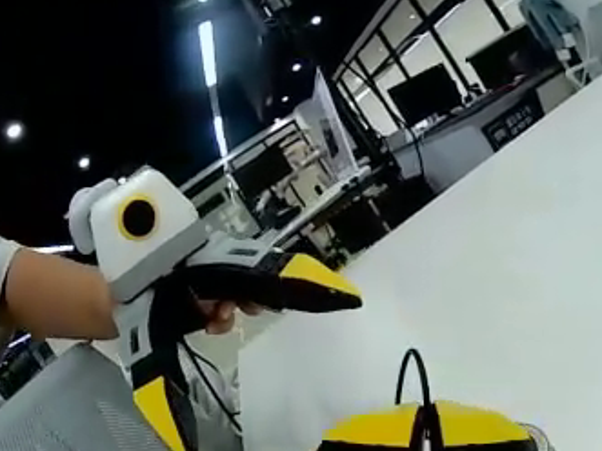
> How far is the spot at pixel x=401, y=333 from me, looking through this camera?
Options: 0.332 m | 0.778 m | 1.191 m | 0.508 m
0.332 m
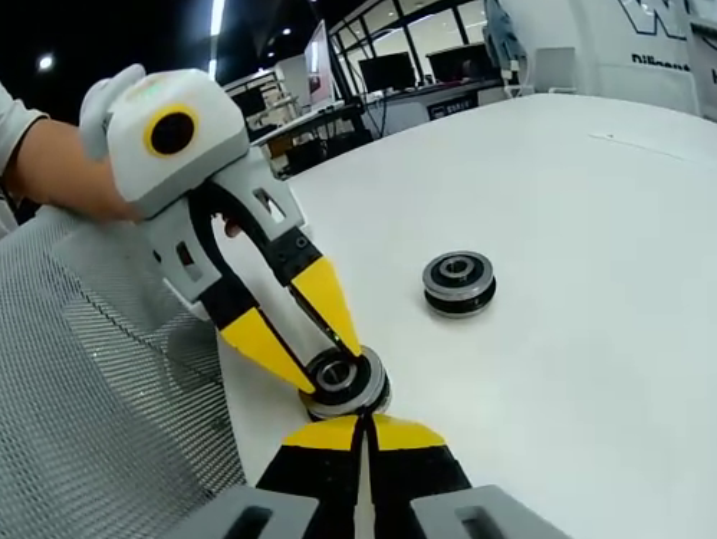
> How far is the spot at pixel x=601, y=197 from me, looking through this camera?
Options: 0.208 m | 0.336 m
0.208 m
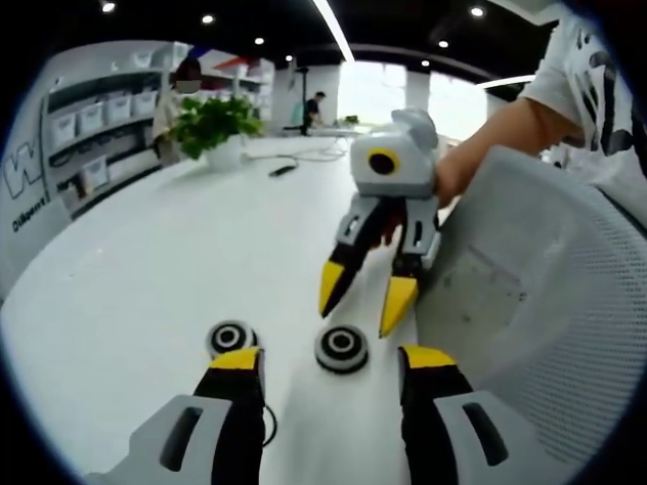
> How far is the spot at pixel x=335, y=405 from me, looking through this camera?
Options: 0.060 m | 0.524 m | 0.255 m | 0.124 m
0.124 m
